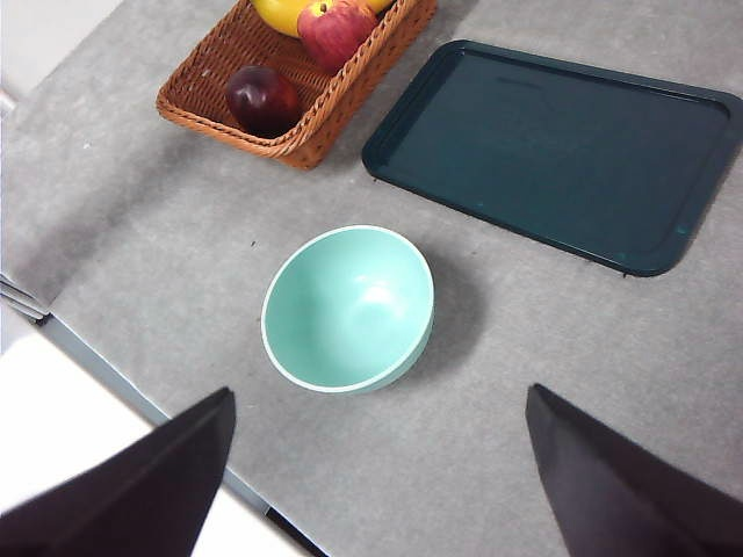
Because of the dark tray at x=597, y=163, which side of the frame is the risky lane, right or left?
right

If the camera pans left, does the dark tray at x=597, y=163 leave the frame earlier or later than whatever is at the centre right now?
earlier

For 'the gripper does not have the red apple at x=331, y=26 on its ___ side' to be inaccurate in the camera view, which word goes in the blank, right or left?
left

